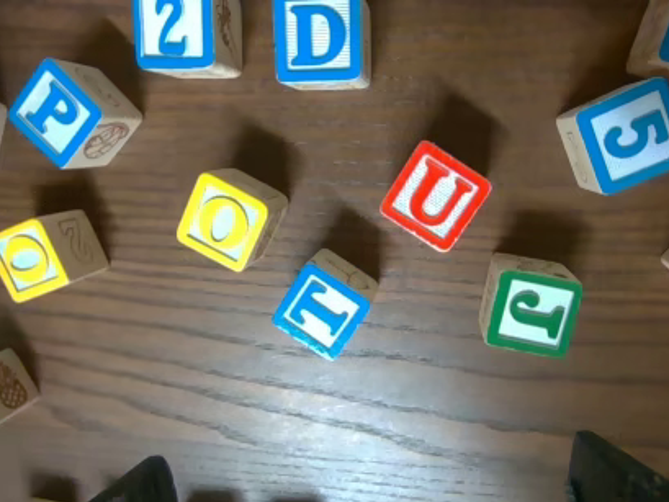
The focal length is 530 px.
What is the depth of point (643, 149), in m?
0.175
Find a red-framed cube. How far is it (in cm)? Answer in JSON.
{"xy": [437, 195], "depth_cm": 18.9}
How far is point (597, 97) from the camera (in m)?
0.199
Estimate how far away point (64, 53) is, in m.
0.224
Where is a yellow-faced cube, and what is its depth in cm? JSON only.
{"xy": [44, 254], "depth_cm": 21.7}
